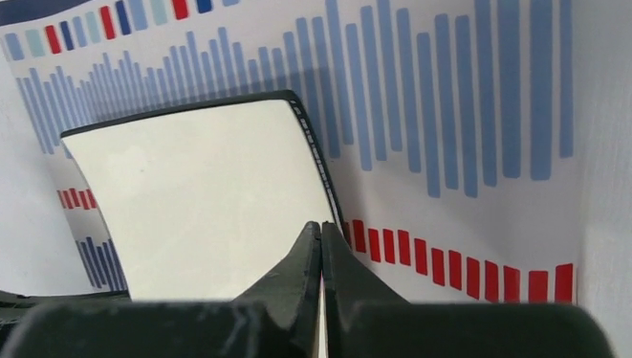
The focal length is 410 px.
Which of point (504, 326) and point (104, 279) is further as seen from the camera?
point (104, 279)

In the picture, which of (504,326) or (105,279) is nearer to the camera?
(504,326)

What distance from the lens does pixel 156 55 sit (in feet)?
0.789

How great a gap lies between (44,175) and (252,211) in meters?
0.283

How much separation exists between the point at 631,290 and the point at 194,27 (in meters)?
0.220

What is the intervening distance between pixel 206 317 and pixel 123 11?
262mm

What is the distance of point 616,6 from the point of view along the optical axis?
0.378 feet

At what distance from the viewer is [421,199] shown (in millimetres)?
165

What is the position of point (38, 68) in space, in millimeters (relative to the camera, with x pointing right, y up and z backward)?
(-210, 84, -315)

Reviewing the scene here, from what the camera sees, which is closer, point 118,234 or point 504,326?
point 504,326

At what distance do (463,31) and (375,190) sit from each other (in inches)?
2.95

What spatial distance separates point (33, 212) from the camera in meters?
0.441

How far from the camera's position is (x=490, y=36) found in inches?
4.97

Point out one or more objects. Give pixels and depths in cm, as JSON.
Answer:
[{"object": "plate", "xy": [208, 206], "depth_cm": 24.0}]

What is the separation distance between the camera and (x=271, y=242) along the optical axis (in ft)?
0.724

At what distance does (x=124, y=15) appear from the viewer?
0.810 feet

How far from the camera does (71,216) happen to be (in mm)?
359

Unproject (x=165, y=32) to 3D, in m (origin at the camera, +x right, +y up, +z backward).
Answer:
(-0.083, 0.081, -0.229)
